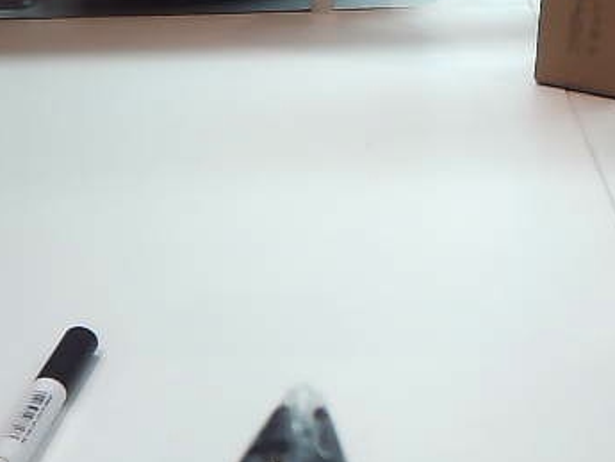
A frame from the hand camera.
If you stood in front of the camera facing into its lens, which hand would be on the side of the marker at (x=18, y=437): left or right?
right
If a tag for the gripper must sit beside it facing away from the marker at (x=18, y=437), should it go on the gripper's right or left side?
right
